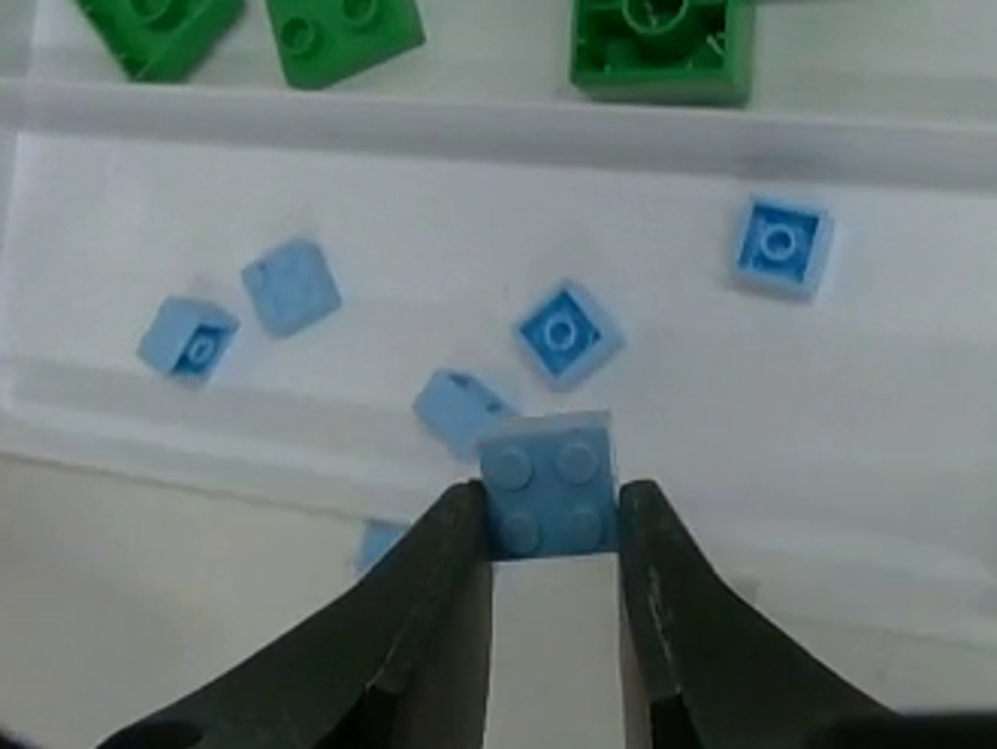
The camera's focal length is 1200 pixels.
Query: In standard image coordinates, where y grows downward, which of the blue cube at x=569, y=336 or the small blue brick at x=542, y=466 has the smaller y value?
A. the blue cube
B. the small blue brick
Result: A
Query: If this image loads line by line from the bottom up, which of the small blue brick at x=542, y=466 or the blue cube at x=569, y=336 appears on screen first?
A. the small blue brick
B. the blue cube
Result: A
